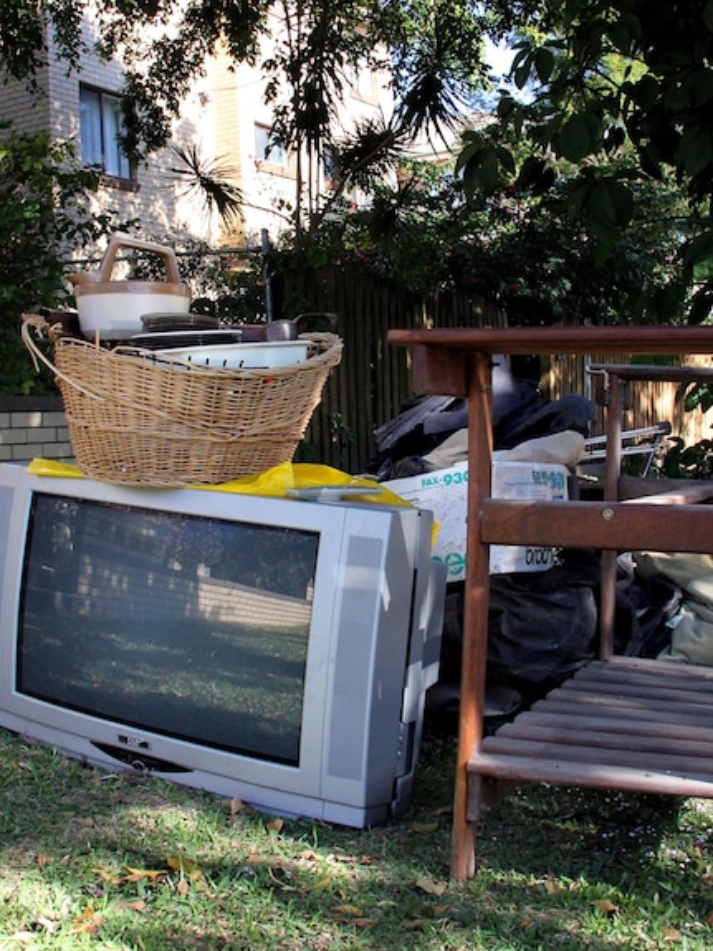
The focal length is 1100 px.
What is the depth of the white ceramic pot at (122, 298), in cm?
290.8
